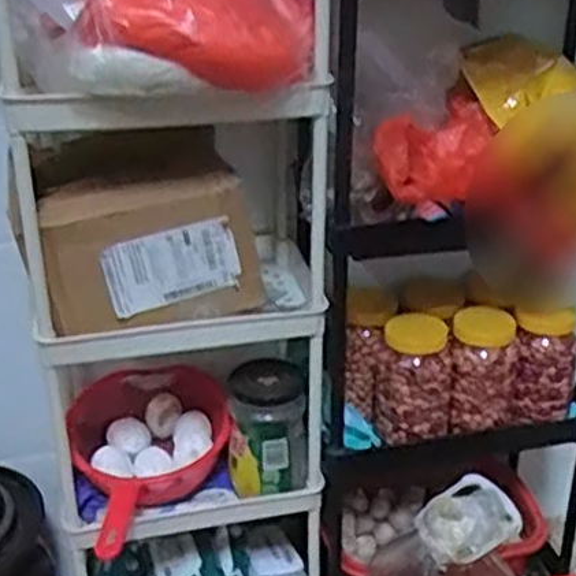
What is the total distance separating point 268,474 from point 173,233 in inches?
11.95

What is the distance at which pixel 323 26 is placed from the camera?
76.3cm

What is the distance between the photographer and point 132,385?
1064 millimetres

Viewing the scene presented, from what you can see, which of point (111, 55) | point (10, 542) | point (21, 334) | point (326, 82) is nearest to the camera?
point (111, 55)

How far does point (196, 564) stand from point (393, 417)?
0.977ft

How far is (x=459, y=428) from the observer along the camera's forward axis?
0.993m

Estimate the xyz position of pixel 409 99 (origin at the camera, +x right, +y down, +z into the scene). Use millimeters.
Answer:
(118, -182, 834)

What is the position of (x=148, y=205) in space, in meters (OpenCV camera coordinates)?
(-0.129, -0.076, 0.809)

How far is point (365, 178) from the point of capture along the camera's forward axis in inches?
33.36

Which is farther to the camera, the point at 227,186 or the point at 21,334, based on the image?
the point at 21,334

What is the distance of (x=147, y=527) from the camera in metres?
0.940

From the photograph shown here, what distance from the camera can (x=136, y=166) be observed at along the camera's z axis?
85.3cm

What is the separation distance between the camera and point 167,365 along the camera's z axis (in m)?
1.078

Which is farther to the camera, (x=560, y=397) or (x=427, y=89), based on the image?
(x=560, y=397)

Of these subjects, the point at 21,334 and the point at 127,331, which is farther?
the point at 21,334

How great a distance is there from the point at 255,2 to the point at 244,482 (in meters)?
0.574

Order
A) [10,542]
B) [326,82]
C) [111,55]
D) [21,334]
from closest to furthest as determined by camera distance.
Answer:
[111,55]
[326,82]
[10,542]
[21,334]

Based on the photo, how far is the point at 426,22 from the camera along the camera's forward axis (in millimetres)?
784

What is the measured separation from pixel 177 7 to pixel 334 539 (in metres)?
0.676

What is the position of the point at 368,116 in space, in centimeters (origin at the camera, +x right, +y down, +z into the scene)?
(7.6, -16.1, 81.2)

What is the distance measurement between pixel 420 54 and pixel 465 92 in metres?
0.118

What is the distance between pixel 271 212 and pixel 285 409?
0.733 ft

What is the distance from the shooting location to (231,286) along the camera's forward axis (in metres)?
0.873
